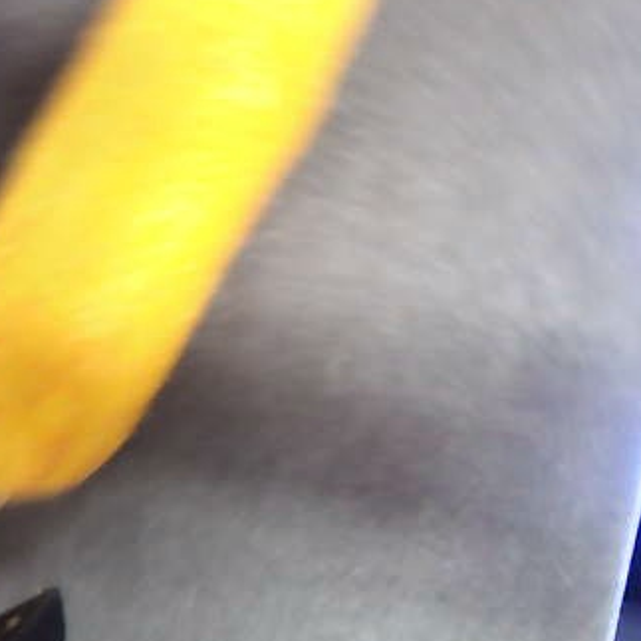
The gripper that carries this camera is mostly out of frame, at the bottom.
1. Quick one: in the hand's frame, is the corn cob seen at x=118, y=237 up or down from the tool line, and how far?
Up by 48 mm.
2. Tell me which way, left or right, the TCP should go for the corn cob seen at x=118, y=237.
Left.
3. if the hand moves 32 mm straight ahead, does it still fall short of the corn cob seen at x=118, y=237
Yep.
